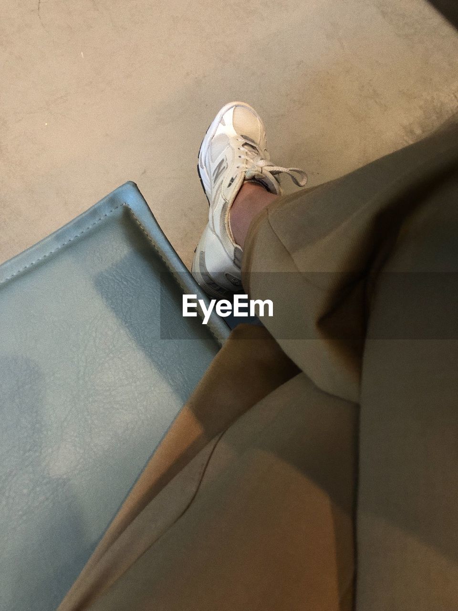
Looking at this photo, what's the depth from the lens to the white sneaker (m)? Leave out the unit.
0.742
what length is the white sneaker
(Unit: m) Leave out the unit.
0.260
